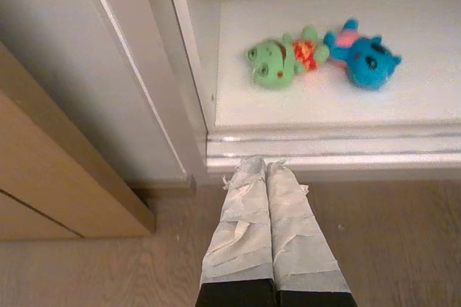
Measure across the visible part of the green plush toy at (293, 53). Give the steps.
Actual span ≈ 18.1 cm
Opposite edges: (253, 74), (320, 41)
Apparent span = √((320 - 253)² + (74 - 41)²) = 75 px
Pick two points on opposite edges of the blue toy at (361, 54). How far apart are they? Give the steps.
Actual span ≈ 15.7 cm
Opposite edges: (340, 32), (386, 80)
Apparent span = √((386 - 340)² + (80 - 32)²) = 66 px
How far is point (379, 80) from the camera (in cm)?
72.8
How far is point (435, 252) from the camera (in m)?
0.692
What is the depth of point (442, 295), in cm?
65.6
